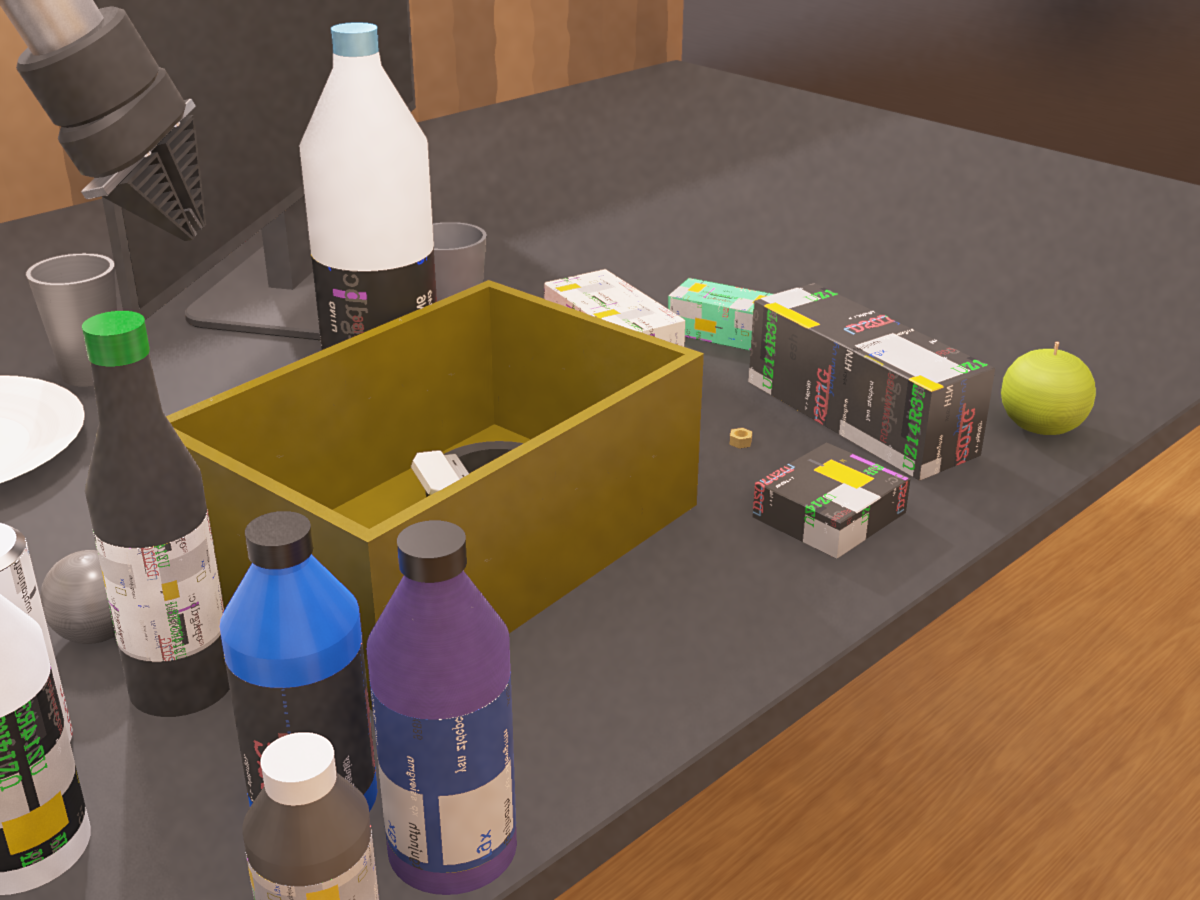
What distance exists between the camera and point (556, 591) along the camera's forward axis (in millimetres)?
861

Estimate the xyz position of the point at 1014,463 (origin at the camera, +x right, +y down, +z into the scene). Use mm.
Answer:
(314, 10, 1021)

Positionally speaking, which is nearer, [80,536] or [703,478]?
[80,536]

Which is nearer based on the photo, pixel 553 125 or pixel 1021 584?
pixel 553 125

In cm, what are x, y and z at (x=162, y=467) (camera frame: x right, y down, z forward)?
(-22.8, 0.9, 70.2)

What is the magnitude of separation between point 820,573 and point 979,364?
8.80 inches

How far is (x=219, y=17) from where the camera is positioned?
1.069 m

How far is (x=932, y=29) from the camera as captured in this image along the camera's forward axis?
347.4 cm

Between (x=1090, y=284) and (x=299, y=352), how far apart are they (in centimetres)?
76.4

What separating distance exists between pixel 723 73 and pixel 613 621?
138.9 centimetres

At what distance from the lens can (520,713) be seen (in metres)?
0.770

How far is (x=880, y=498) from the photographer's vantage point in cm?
92.1

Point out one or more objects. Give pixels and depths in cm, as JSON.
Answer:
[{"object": "bottle", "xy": [296, 655], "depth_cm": 62.7}, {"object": "box", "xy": [831, 499], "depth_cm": 91.8}]

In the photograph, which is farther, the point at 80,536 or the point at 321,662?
the point at 80,536

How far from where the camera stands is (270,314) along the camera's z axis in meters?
1.232

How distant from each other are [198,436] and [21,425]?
29.9 cm

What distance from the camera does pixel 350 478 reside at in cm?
95.8

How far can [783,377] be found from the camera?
1.096 meters
